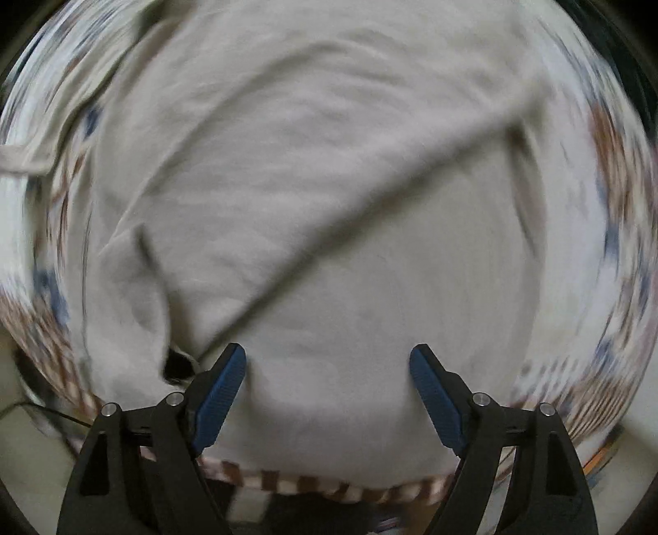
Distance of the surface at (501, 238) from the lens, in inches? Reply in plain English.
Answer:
It's roughly 4.8 inches from the lens.
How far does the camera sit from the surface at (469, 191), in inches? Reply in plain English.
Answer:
4.8 inches from the camera.
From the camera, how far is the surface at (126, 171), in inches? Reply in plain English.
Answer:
Roughly 5.1 inches from the viewpoint.
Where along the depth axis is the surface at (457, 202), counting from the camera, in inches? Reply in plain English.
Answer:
Its depth is about 4.8 inches.
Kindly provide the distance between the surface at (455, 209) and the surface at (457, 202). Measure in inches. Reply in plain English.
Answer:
Around 0.2 inches.
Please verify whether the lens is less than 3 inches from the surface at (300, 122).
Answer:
Nope.
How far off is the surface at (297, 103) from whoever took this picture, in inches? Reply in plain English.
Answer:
It's roughly 4.7 inches from the lens.
